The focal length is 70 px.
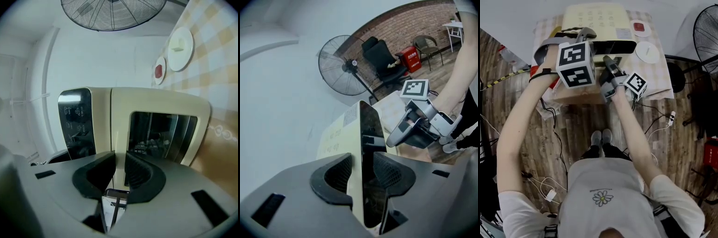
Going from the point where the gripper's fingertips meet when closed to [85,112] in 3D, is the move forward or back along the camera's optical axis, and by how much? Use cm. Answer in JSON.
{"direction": "back", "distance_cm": 1.9}

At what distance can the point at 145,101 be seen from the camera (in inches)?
3.72

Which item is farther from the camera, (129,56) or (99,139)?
(129,56)

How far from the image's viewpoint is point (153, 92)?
9.3 cm

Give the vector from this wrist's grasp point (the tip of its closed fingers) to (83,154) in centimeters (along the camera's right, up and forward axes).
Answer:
(-6.5, -1.9, 1.4)

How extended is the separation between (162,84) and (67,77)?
871 mm

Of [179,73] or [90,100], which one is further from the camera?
[179,73]

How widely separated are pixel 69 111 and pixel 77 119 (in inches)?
0.74

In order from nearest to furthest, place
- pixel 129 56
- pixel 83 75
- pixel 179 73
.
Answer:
pixel 179 73
pixel 129 56
pixel 83 75

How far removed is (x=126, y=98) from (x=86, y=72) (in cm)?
68.3

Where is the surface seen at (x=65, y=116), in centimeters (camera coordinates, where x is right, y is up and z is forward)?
(-8.8, 0.3, 10.0)

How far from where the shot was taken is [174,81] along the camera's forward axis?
19.4 cm

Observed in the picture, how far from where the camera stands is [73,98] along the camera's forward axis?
0.289 feet

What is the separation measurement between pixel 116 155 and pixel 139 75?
571mm

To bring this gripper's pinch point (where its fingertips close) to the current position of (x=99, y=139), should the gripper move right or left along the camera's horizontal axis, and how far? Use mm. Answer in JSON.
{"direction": "left", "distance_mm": 28}

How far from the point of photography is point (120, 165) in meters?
0.102

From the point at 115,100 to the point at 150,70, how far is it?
0.561 m

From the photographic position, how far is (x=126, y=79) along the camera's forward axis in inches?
20.02

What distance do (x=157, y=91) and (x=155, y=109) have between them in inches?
1.13

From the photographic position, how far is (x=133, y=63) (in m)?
0.462

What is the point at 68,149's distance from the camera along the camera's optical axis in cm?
12.2

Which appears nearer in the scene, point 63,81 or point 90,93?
point 90,93

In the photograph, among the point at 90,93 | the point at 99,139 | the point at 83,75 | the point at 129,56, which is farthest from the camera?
the point at 83,75

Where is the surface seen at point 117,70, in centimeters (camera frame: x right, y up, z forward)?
(-1.5, 39.3, 50.1)

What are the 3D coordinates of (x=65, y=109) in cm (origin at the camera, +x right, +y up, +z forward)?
(-8.4, 1.5, 9.6)

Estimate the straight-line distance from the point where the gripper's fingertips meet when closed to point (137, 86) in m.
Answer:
0.524

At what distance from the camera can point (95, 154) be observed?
0.115 m
